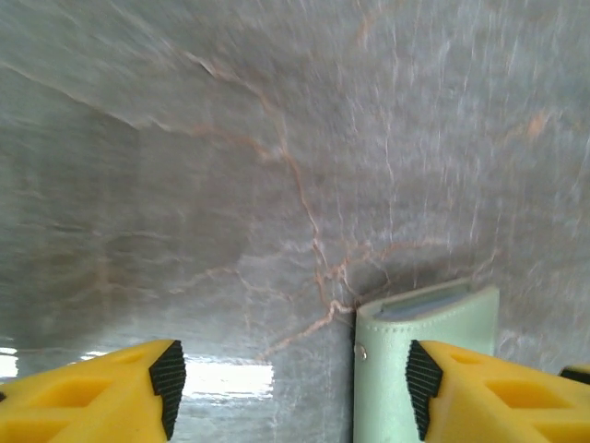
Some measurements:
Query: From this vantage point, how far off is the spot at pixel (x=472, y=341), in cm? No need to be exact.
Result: 16
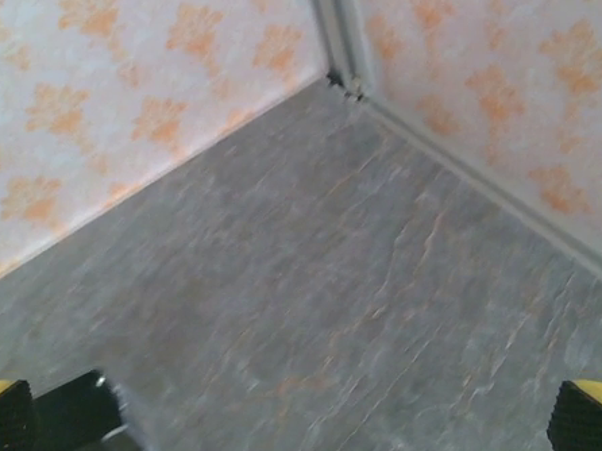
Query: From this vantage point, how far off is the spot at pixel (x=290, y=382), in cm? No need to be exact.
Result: 35
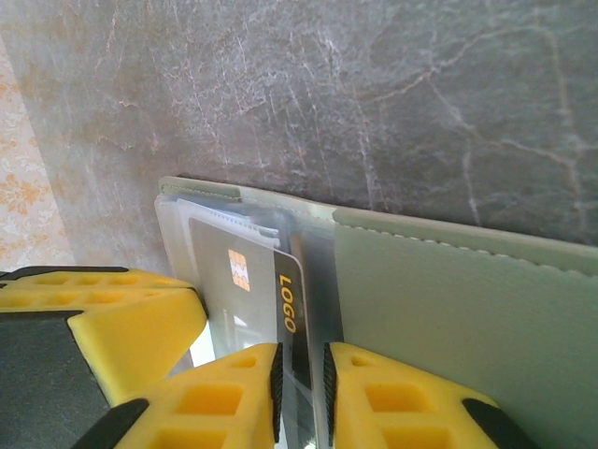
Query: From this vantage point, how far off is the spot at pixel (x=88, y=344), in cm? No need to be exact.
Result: 10
